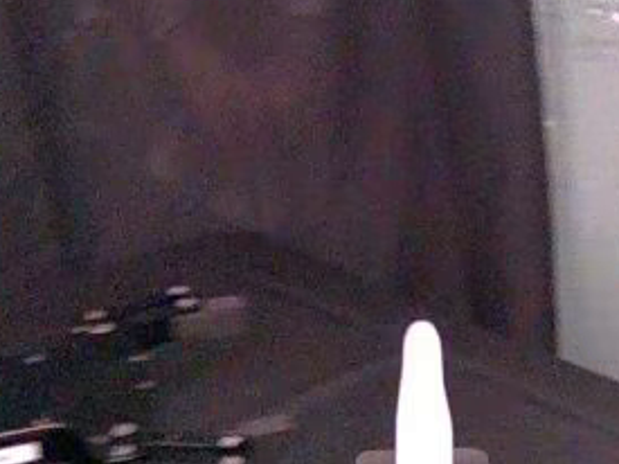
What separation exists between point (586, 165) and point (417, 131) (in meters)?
0.176

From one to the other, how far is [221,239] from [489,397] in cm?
40.1

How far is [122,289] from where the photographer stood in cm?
80.5

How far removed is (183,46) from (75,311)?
0.848 ft

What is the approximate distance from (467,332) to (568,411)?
0.394ft

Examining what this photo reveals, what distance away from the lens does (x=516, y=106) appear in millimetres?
872

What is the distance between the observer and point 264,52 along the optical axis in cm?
85.0

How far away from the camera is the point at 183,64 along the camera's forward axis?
83.1 cm

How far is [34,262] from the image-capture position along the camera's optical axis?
0.829m

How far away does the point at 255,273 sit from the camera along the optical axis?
799 mm

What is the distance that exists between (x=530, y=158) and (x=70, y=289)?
0.460 m

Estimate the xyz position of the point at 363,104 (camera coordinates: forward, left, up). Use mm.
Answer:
(887, -55, 129)

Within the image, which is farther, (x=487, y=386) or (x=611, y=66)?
(x=611, y=66)

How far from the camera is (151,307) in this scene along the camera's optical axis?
1.409ft

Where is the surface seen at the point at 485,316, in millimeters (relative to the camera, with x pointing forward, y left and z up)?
(964, -191, -90)

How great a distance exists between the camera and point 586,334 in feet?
3.162

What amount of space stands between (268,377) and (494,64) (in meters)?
0.418

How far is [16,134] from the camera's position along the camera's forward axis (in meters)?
0.784

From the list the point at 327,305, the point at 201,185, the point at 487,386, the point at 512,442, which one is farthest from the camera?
the point at 201,185

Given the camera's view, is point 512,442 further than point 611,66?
No

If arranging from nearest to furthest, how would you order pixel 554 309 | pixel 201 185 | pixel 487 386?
pixel 487 386 → pixel 201 185 → pixel 554 309

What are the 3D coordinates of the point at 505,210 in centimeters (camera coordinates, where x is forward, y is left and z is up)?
(91.3, -20.4, 2.3)

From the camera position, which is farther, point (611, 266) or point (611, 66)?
point (611, 266)
